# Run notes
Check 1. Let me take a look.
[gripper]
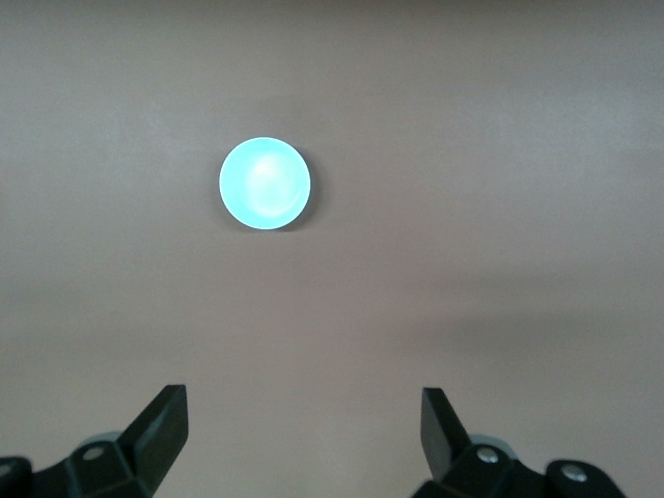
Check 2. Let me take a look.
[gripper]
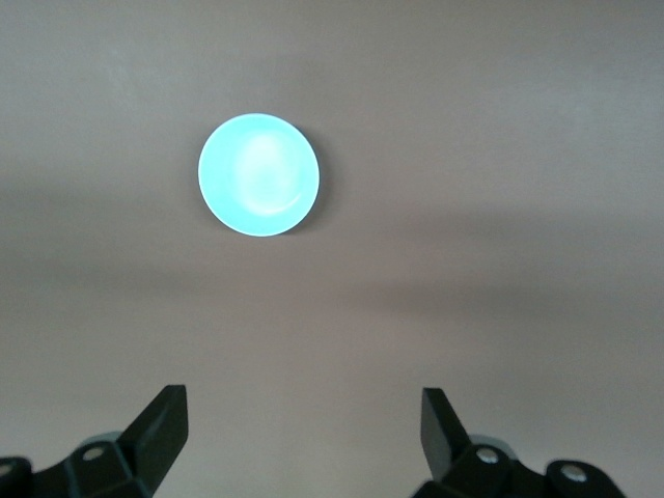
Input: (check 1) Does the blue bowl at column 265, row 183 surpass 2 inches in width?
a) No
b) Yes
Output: b
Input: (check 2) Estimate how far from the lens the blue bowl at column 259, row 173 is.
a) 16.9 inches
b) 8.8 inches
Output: a
